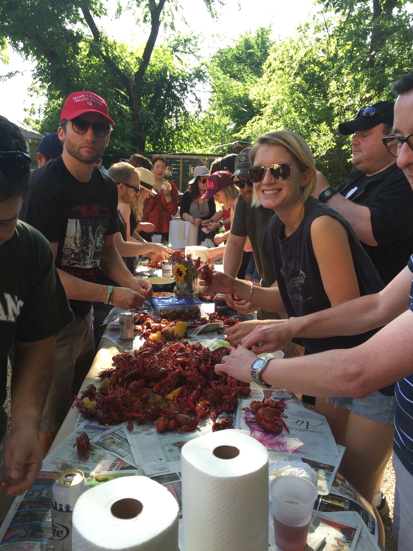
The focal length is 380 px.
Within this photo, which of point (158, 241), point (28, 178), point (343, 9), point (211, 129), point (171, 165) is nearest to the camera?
point (28, 178)

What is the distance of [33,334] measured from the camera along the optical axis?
1.63m

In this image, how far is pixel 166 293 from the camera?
371 centimetres

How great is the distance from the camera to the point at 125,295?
9.43ft

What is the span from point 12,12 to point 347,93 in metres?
13.2

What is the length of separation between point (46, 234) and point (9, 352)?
2.82 ft

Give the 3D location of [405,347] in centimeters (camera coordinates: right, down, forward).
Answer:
(58, 21, 110)

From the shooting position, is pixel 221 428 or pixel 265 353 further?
pixel 265 353

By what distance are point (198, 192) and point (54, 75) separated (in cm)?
1296

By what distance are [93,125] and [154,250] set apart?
5.83 ft

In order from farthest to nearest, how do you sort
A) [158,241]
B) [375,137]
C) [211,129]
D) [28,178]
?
[211,129] → [158,241] → [375,137] → [28,178]

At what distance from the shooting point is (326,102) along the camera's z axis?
14.9 meters

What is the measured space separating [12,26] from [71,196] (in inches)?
661

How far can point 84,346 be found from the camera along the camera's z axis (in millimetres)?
3227

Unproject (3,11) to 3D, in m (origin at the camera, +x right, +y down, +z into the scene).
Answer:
(-7.96, -10.34, 14.87)

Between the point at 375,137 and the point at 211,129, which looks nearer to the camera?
the point at 375,137

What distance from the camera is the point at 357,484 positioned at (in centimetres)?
191

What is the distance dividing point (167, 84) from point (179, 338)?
21152 millimetres

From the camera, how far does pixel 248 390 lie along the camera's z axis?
2.05 metres

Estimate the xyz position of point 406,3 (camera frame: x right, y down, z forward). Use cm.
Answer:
(655, -891, 1243)

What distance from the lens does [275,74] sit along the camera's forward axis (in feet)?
64.3

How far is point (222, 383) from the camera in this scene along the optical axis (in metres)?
2.11

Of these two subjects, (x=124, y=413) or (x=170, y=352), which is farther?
(x=170, y=352)
